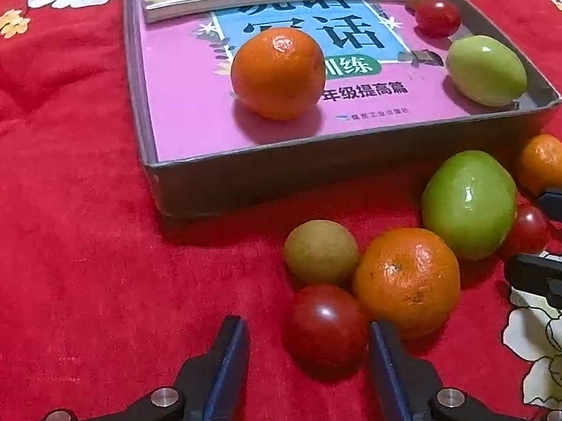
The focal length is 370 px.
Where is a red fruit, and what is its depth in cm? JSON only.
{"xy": [324, 328], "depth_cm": 11.7}
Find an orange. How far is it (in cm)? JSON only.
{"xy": [278, 74], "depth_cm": 13.6}
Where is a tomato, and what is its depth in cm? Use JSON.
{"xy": [528, 236], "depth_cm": 15.4}
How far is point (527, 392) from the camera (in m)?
0.133
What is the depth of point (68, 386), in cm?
10.1
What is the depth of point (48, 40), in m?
0.166
